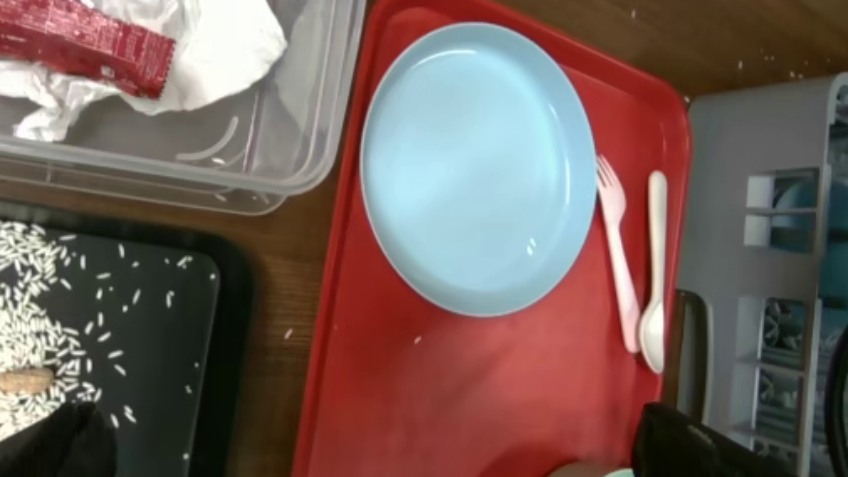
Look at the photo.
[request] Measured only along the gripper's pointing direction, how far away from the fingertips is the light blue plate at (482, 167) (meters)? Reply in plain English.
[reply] Along the tool axis, the light blue plate at (482, 167) sits beyond the tool tip by 0.279 meters.
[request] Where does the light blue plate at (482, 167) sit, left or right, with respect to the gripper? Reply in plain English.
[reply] Compared with the jaws, the light blue plate at (482, 167) is off to the right.
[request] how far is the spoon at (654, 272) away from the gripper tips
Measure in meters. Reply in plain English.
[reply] Measured at the fingertips, my distance to the spoon at (654, 272) is 0.399 meters.
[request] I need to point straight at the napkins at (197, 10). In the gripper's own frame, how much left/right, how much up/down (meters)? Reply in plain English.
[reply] In the gripper frame, pointing the fingers straight at the napkins at (197, 10) calls for a shift of 0.086 meters to the left and 0.055 meters up.
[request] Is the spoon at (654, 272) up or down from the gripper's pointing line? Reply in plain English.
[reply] For pointing at the spoon at (654, 272), the required vertical shift in the gripper's frame is down.
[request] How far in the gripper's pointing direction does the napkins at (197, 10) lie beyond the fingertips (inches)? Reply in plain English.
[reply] In the pointing direction, the distance still to close between the jaws and the napkins at (197, 10) is 8.6 inches.
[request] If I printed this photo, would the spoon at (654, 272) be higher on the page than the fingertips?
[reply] Yes.
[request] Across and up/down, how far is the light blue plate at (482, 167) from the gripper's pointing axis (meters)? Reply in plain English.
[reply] To center the light blue plate at (482, 167) on the tool axis, the gripper moves 0.073 meters to the right and 0.046 meters down.
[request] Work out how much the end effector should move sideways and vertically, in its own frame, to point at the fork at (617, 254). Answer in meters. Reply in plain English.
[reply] In the gripper's frame, pointing the fingers straight at the fork at (617, 254) calls for a shift of 0.186 meters to the right and 0.121 meters down.
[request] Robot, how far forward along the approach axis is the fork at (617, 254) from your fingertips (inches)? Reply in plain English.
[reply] Moving straight along its axis, the tool tip reaches the level of the fork at (617, 254) after 11.7 inches.
